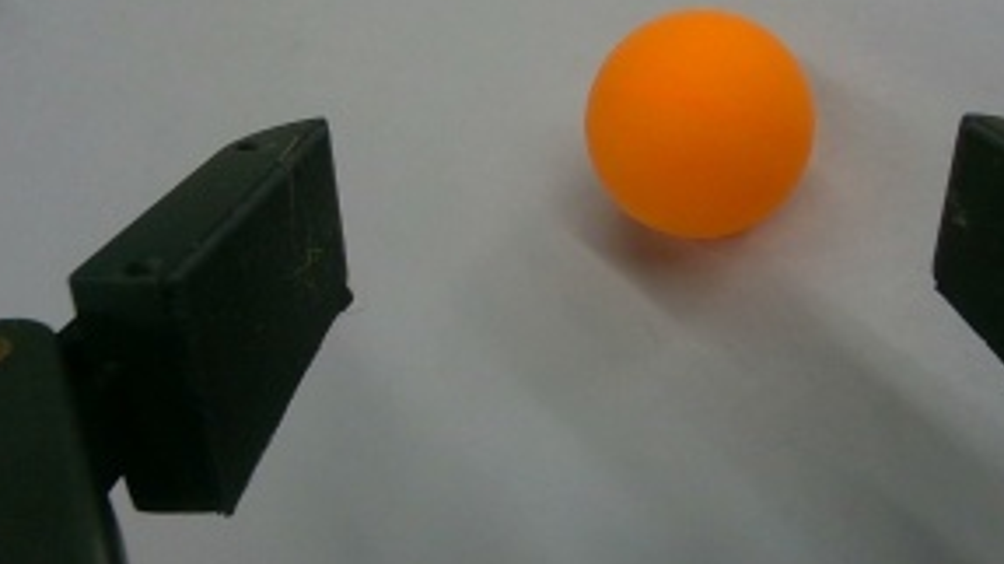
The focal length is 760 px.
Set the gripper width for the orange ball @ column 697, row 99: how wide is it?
3.8 cm
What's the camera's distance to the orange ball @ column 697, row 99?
12.2 cm
